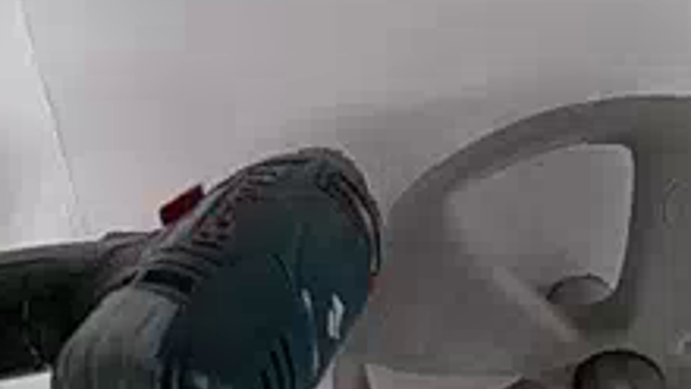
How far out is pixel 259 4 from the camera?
347 millimetres

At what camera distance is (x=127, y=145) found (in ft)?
1.248

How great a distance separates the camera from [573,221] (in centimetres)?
39.4

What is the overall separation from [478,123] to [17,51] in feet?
0.803

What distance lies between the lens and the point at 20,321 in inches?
5.95

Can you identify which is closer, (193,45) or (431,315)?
(431,315)

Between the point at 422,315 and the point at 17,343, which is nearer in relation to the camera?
the point at 17,343

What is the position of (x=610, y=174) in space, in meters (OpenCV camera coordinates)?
(0.144, -0.011, 0.383)

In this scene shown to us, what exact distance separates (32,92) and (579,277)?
32.7 cm

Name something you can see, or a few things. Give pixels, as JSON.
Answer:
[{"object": "drill", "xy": [259, 321]}]

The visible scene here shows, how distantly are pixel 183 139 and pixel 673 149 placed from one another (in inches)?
9.54

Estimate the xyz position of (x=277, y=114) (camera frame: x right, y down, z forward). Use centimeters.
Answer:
(-3.8, -4.3, 37.2)

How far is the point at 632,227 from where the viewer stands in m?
0.300

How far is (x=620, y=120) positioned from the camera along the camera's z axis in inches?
11.36

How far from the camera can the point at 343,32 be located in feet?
1.157

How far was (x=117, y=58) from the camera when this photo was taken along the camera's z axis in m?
0.359

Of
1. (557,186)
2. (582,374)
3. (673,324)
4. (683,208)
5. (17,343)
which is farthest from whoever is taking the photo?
(557,186)

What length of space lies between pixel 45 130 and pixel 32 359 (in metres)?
0.241
